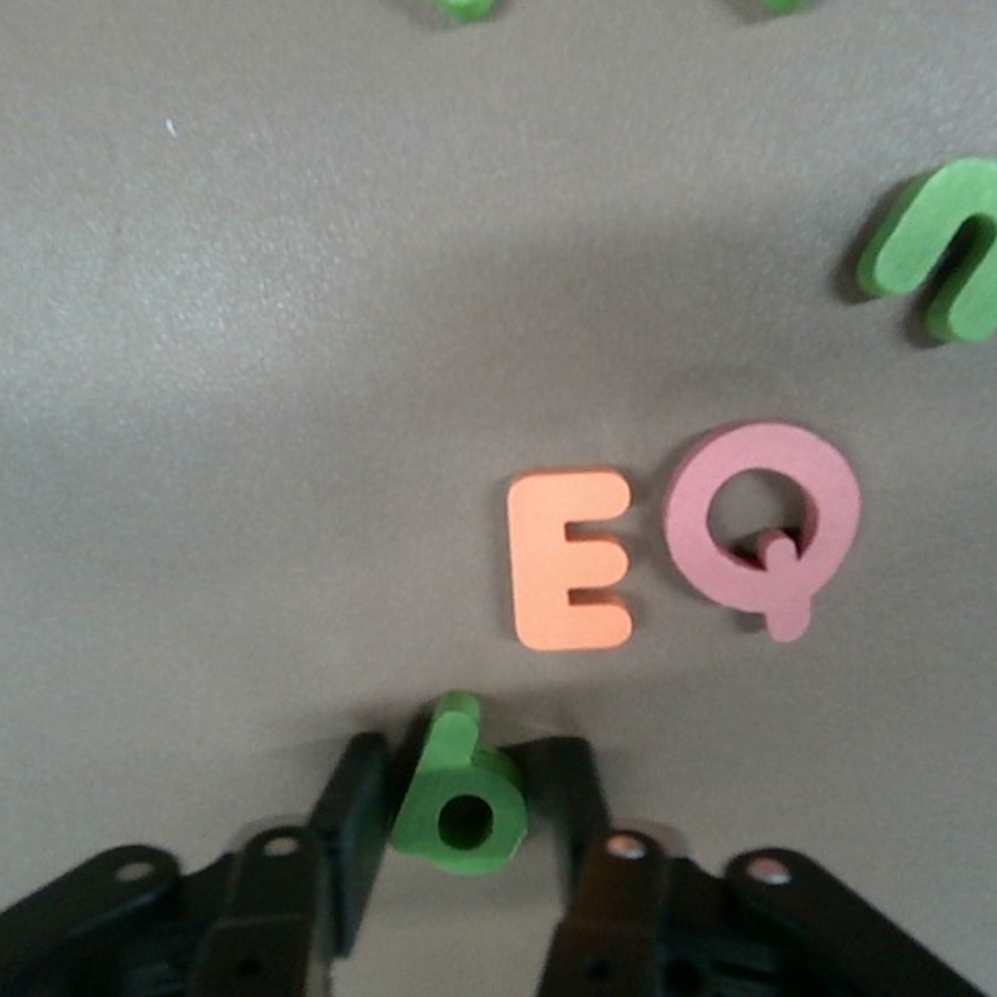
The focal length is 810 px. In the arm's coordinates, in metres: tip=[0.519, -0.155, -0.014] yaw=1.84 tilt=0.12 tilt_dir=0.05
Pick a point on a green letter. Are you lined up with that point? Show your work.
Green letter: at (462, 800)
Going straight down, the gripper lands at: (469, 811)
Error right in the picture ≈ 0.000 m
Error up in the picture ≈ 0.008 m
Picture right, in the arm's axes = (cos(yaw), sin(yaw)) = (cos(1.84), sin(1.84)) = (-0.266, 0.964)
Picture up, in the arm's axes = (-sin(yaw), cos(yaw)) = (-0.964, -0.266)
Move = error right × picture right + error up × picture up = 0.000 × (-0.266, 0.964) + 0.008 × (-0.964, -0.266) = (-0.008, -0.002) m
Target = tip + move = (0.519, -0.155) + (-0.008, -0.002) = (0.511, -0.157) m
Length of the move = √((-0.008)² + (-0.002)²) = 0.008 m
Lined up (within 0.02 m)? 0.008 < 0.02, so yes
